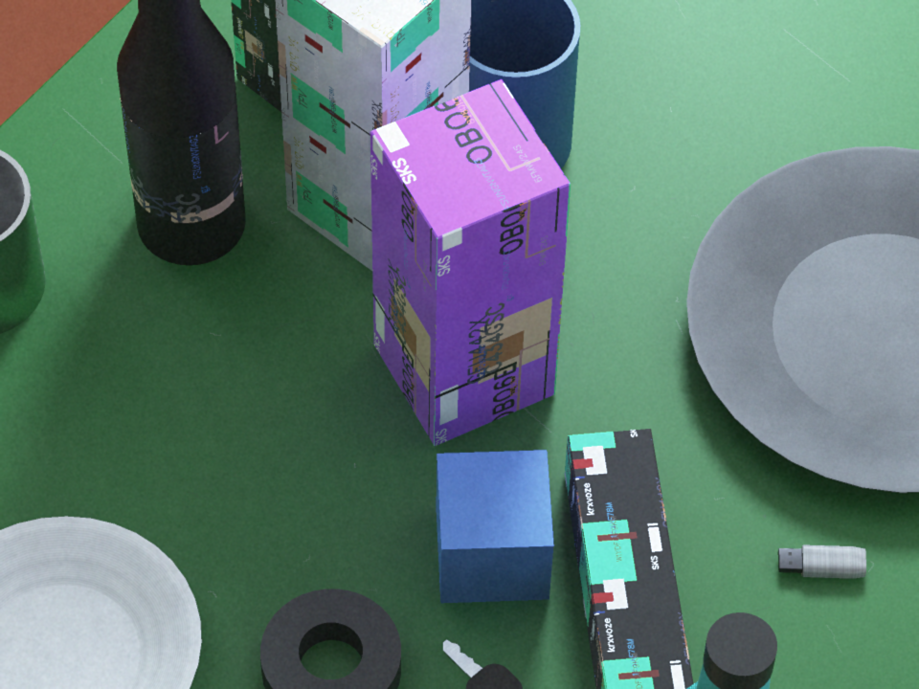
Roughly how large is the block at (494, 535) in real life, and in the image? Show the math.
Real span: about 7.7 cm
Opposite edges: (492, 451), (497, 600)
Span in the image = sqrt((497 - 492)^2 + (600 - 451)^2) = 149 px
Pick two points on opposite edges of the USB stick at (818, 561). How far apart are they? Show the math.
Real span: about 4.4 cm
Opposite edges: (778, 560), (865, 563)
Span in the image = sqrt((865 - 778)^2 + (563 - 560)^2) = 87 px
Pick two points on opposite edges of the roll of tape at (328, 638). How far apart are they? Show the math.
Real span: about 6.8 cm
Opposite edges: (262, 638), (399, 638)
Span in the image = 399 - 262 = 137 px
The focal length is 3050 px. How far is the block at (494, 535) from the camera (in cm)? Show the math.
Distance = focal length * real span / span in the image = 3050 * 7.7 / 149 = 157.6 cm
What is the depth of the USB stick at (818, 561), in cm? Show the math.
Distance = focal length * real span / span in the image = 3050 * 4.4 / 87 = 154.3 cm
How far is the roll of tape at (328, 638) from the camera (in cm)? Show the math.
Distance = focal length * real span / span in the image = 3050 * 6.8 / 137 = 151.4 cm
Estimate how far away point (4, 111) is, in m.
2.555
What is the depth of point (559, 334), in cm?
157.5
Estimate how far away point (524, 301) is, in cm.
153.2
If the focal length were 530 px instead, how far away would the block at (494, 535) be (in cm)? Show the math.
Distance = focal length * real span / span in the image = 530 * 7.7 / 149 = 27.4 cm
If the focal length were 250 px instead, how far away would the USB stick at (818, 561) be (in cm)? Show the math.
Distance = focal length * real span / span in the image = 250 * 4.4 / 87 = 12.6 cm
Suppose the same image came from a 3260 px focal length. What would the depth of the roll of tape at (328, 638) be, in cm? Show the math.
Distance = focal length * real span / span in the image = 3260 * 6.8 / 137 = 161.8 cm
